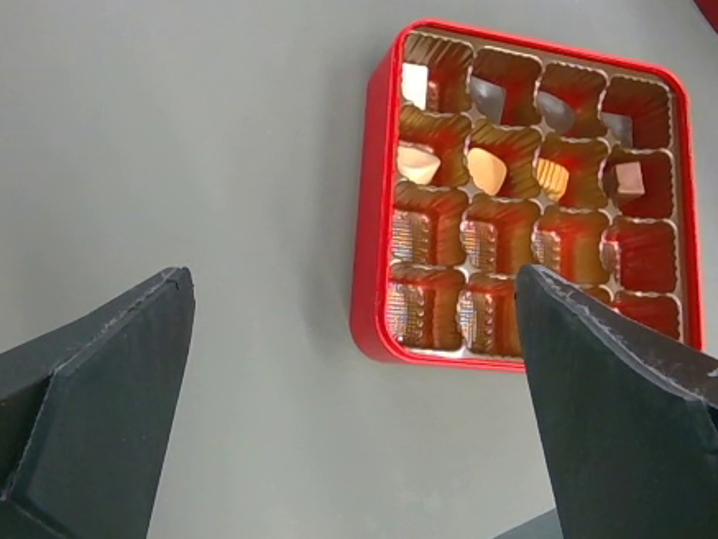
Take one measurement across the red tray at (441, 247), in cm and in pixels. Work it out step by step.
True span: about 19.2 cm
Edges: (360, 188), (694, 212)
Apparent span = sqrt((694 - 360)^2 + (212 - 188)^2) = 335 px
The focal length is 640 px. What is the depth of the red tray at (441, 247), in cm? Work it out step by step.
Distance = focal length * true span / apparent span = 640 * 19.2 / 335 = 36.7 cm
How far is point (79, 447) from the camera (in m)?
0.090
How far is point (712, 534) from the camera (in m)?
0.067
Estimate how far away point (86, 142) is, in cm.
34.4
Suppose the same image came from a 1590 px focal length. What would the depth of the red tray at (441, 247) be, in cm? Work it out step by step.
Distance = focal length * true span / apparent span = 1590 * 19.2 / 335 = 91.1 cm
